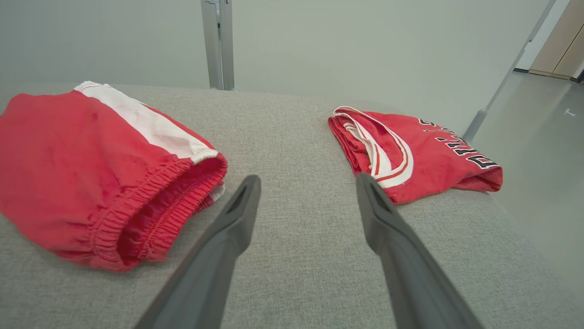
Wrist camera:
Query: Pick the farther one: the spot at (151,190) or the spot at (368,167).
Result: spot at (368,167)
Query: At what distance from the camera does the spot at (218,59) appear, in meters? Number only.
Result: 0.696
Query: Quick one: depth of the spot at (353,46), in meters? Number only.
Result: 0.711
Query: What's the depth of the spot at (427,135) in this frame, in meters? Number only.
Result: 0.342
Query: Give me the depth of the spot at (291,319). Use meters. Number only.
Result: 0.165
Query: Taking depth into account, what's the distance between the spot at (291,319) and the spot at (427,135), in meters? Number only.
Result: 0.303
